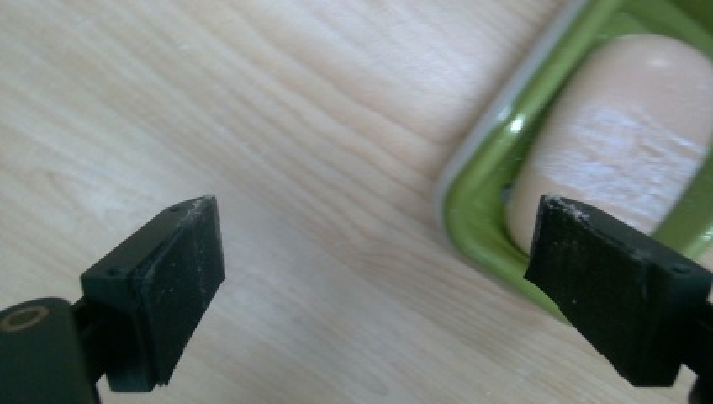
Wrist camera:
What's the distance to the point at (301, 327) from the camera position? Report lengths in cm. 19 cm from the camera.
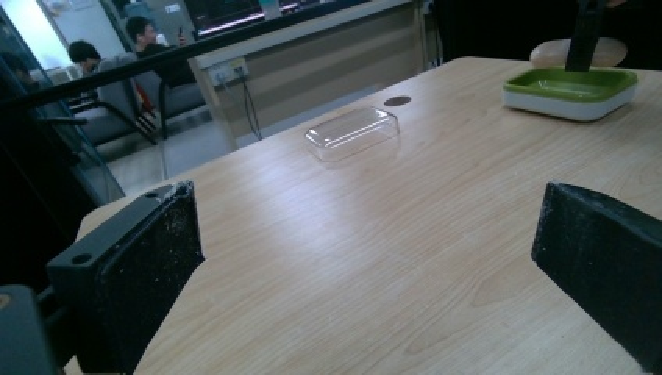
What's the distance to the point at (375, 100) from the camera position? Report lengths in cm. 64 cm from the camera.
